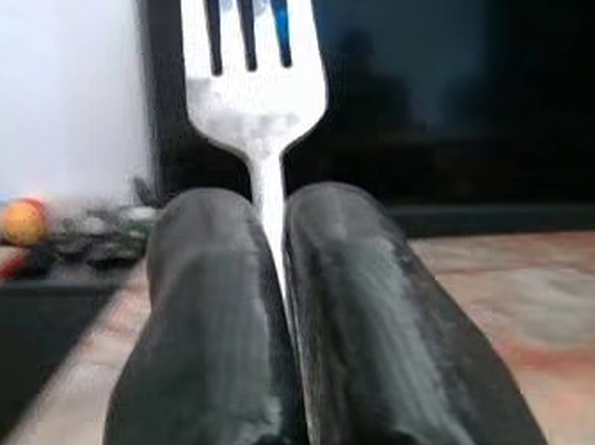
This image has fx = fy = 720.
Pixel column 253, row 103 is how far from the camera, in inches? 4.7
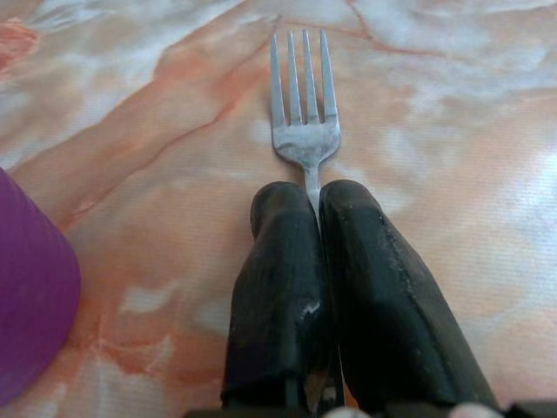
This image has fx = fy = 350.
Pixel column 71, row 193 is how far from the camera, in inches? 4.7
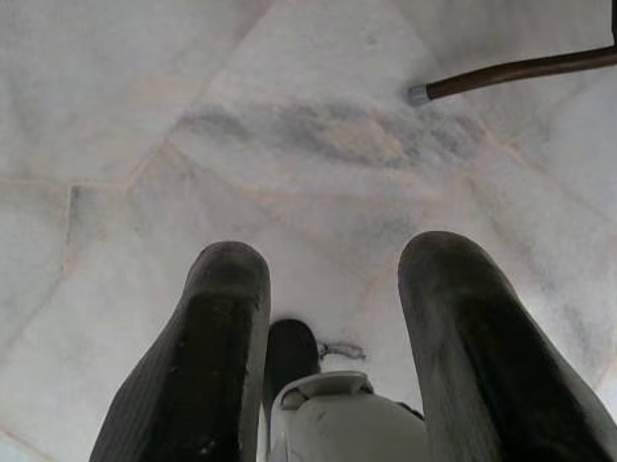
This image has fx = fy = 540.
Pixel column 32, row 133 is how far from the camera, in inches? 24.6
